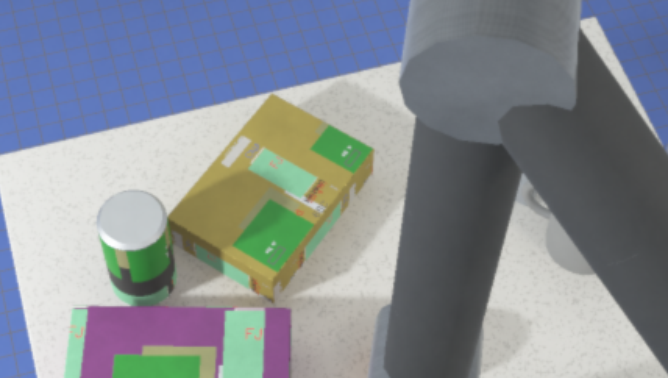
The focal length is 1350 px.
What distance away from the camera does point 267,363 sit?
1.242 meters

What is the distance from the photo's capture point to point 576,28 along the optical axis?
0.686 metres

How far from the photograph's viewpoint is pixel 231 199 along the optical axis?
53.26 inches

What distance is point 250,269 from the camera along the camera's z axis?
1.314 m

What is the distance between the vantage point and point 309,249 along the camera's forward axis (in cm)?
136.3

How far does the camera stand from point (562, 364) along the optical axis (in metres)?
1.316

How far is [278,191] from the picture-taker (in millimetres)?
1359

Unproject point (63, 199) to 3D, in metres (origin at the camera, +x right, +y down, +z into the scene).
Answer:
(-0.283, 0.011, 1.407)

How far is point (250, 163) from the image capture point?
1376 millimetres

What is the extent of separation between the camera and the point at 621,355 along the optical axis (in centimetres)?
132.2
